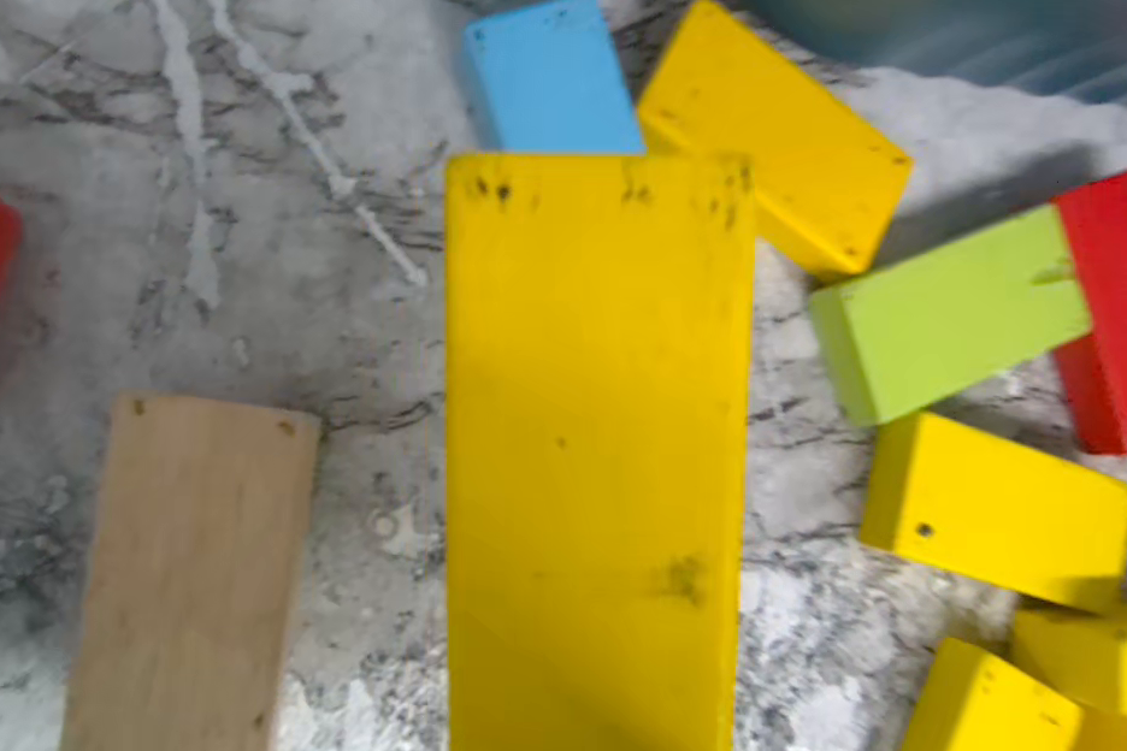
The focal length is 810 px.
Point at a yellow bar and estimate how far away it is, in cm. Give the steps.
Position in the image: (595, 250)
Opposite edges: (447, 607), (736, 609)
Size in the image = sqrt((736 - 447)^2 + (609 - 607)^2) = 289 px
True size ≈ 2.6 cm
Depth = focal length * true size / size in the image = 810 * 2.6 / 289 = 7.3 cm
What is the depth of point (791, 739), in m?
0.175
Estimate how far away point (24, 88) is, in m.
0.145
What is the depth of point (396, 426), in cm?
15.8
